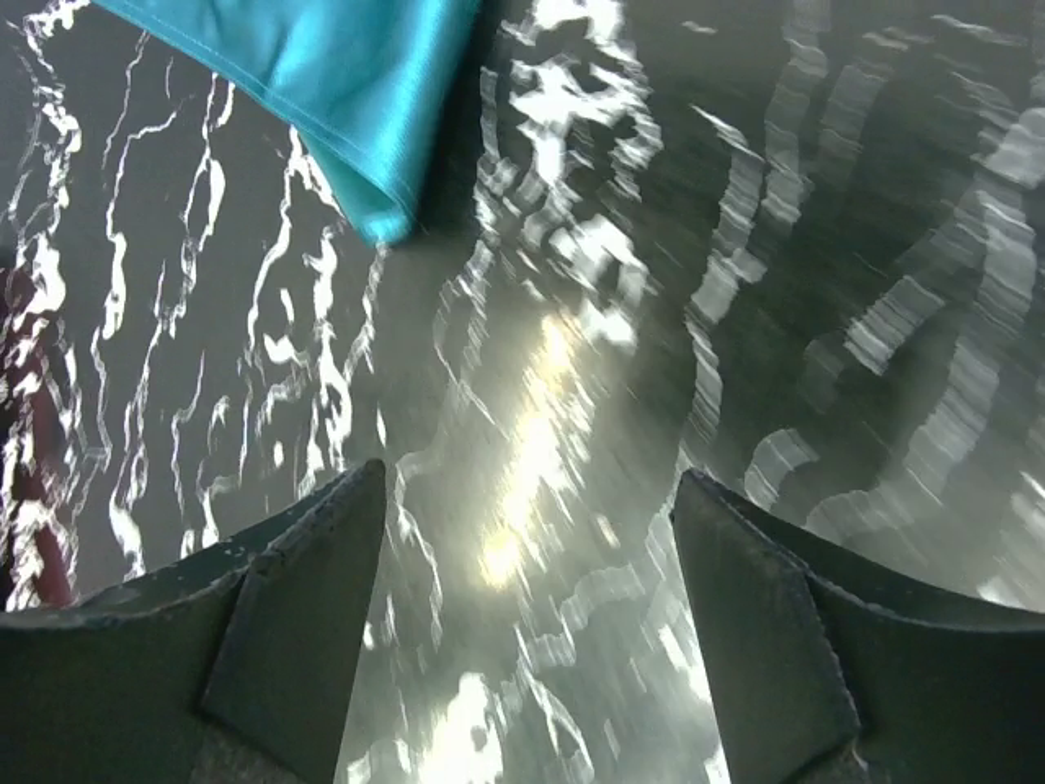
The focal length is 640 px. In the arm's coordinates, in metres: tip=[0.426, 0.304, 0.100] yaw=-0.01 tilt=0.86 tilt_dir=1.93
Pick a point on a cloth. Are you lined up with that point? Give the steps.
Cloth: at (356, 72)
Where the gripper would land, going straight down: (618, 435)
Offset right in the picture ≈ -0.088 m
Offset up in the picture ≈ 0.129 m
Picture right, in the arm's axes = (cos(yaw), sin(yaw)) = (cos(-0.01), sin(-0.01)) = (1.000, -0.010)
Picture up, in the arm's axes = (-sin(yaw), cos(yaw)) = (0.010, 1.000)
Move = offset right × picture right + offset up × picture up = -0.088 × (1.000, -0.010) + 0.129 × (0.010, 1.000) = (-0.087, 0.130) m
Goal = tip + move = (0.426, 0.304) + (-0.087, 0.130) = (0.339, 0.434) m
Length of the move = √((-0.087)² + 0.130²) = 0.156 m
Lined up (within 0.02 m)? 0.156 ≥ 0.02, so no
